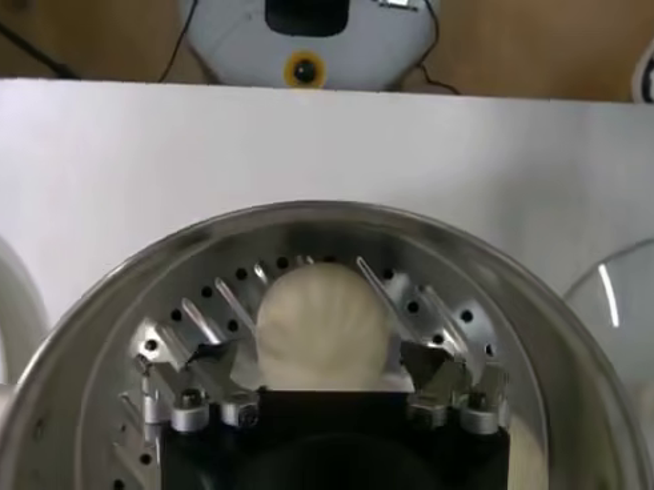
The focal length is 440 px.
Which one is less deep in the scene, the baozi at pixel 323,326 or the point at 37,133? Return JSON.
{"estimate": "baozi at pixel 323,326"}
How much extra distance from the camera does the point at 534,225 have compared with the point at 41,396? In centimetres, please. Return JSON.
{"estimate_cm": 23.7}
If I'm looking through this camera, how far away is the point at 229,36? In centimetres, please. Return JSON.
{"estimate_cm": 88.7}
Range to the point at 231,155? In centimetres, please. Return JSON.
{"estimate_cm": 40.2}
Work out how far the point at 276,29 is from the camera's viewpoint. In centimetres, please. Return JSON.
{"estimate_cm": 89.1}
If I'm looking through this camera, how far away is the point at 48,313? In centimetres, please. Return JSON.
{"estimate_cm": 38.8}
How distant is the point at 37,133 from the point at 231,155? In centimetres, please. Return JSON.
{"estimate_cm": 17.7}
